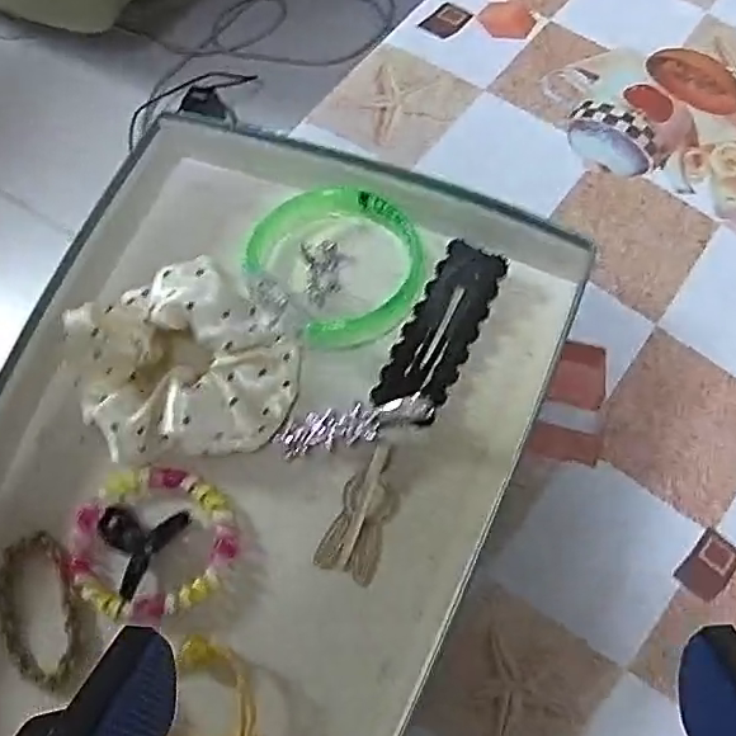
(1) Which side edge, left or right, could the dotted cream scrunchie reach only after the longer sideways trip?
Solution: right
(2) If you stood in front of the camera looking at it, would the dotted cream scrunchie be on your right?
Solution: yes
